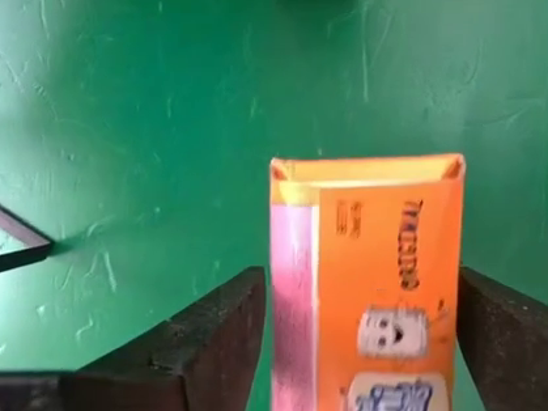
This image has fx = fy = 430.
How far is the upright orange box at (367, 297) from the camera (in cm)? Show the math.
Actual size ≈ 4.0 cm
Edges: (272, 297), (457, 297)
Apparent size = 457 - 272 = 185 px
Distance from the camera = focal length * actual size / apparent size = 430 * 4.0 / 185 = 9.3 cm
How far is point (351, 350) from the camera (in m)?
0.088
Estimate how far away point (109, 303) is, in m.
0.235
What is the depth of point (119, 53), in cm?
21.8
